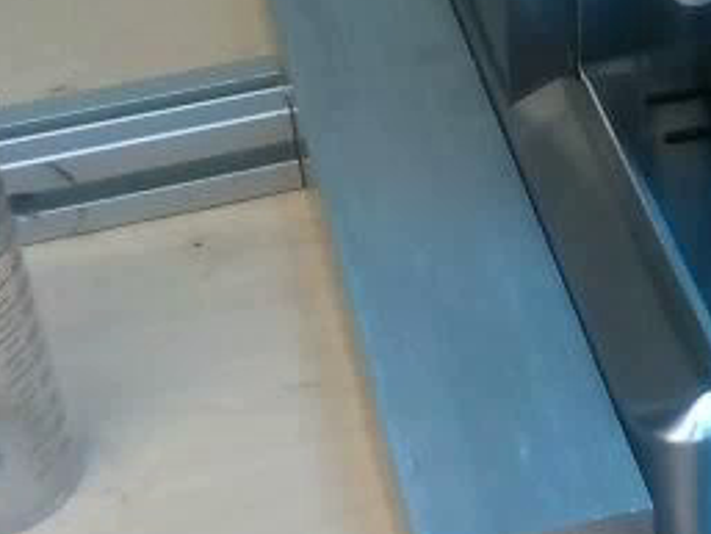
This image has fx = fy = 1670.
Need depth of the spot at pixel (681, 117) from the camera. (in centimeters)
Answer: Approx. 41.9 centimeters
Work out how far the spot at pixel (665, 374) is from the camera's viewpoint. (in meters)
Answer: Approx. 0.362 meters
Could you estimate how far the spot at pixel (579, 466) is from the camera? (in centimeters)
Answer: Approx. 35.2 centimeters
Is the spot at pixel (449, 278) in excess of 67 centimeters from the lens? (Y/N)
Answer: N
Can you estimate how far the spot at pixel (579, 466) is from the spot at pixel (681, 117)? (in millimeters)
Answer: Approx. 110 millimeters
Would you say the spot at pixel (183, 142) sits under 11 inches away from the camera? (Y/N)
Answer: N
